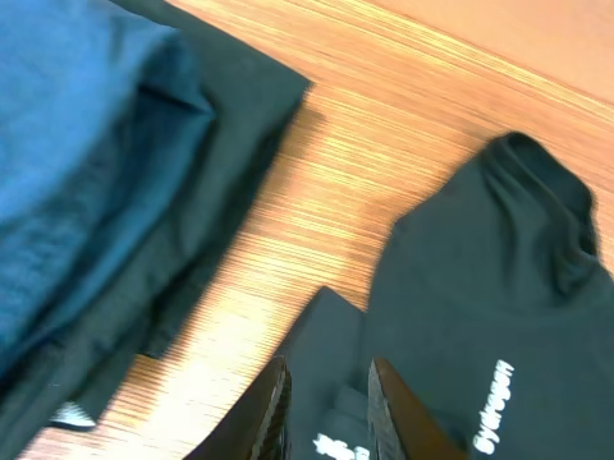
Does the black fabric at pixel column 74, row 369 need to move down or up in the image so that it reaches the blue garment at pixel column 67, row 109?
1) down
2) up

2) up

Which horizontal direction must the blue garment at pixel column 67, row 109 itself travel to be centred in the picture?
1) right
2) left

1) right

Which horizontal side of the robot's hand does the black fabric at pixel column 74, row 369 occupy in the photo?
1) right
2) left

2) left

